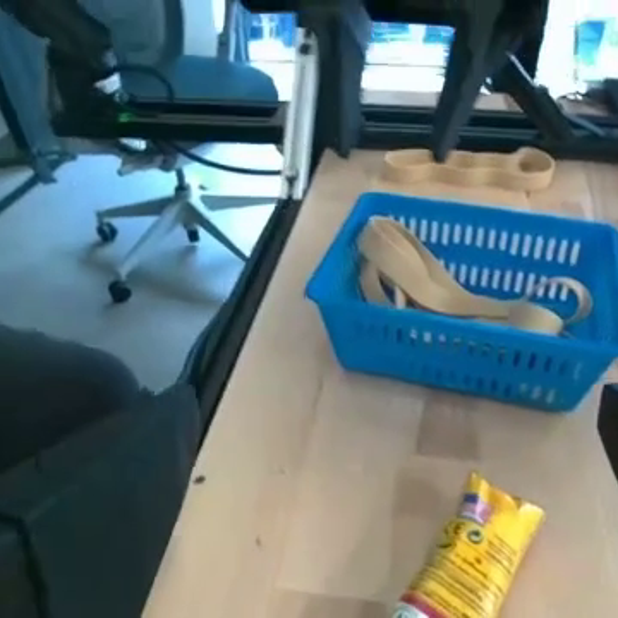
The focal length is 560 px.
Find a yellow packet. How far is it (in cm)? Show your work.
Position in the image: (459, 589)
Edge pixels: (436, 546), (509, 585)
Size in pixels = √((509 - 436)² + (585 - 546)²) = 83 px
True size ≈ 2.9 cm
Depth = focal length · true size / size in pixels = 560 · 2.9 / 83 = 19.6 cm
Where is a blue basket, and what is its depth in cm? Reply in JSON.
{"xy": [502, 248], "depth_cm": 34.2}
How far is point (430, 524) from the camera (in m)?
0.238
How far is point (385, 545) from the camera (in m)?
0.231
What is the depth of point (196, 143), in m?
0.571
